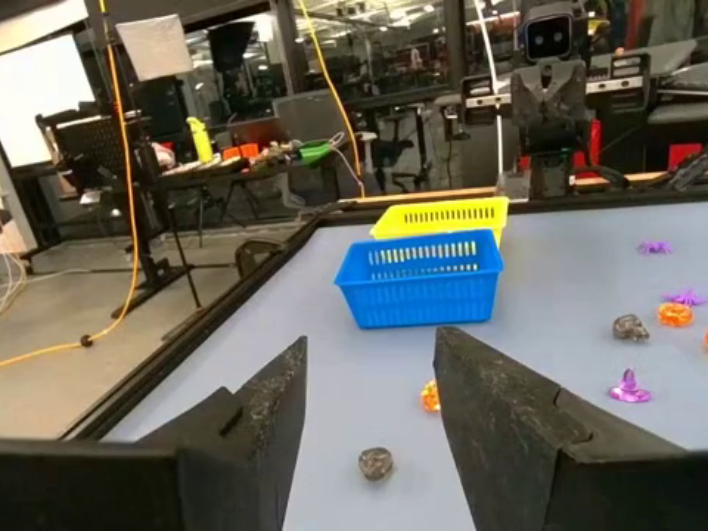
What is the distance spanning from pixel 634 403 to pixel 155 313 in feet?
8.808

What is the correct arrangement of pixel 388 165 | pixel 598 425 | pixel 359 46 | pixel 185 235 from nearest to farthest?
pixel 598 425, pixel 359 46, pixel 388 165, pixel 185 235

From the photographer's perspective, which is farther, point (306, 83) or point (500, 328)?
point (306, 83)

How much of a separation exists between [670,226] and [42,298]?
147.58 inches

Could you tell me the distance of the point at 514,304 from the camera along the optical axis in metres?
0.472

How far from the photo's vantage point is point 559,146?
2.206 ft

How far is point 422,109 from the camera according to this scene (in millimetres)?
3098

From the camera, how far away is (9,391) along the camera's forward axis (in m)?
2.118

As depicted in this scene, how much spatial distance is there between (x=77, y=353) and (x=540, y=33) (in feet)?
8.426

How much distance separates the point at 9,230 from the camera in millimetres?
4080

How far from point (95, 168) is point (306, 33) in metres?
1.586

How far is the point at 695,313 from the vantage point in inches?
16.23

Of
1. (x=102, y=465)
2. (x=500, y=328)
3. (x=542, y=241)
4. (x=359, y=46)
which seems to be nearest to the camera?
(x=102, y=465)

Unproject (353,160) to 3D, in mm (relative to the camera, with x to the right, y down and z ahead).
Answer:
(-10, -553, 2516)

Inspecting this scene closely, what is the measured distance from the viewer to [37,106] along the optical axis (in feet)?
10.840

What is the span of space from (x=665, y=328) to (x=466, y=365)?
0.386 meters

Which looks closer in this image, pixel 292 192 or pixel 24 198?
pixel 292 192

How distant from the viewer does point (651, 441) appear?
63 mm

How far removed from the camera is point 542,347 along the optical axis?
1.313 ft

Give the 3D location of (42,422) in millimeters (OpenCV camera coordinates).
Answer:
(-1276, 642, 1846)

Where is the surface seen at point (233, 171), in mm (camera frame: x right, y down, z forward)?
(-554, -430, 2161)

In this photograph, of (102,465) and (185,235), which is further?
(185,235)

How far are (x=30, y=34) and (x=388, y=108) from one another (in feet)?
8.925
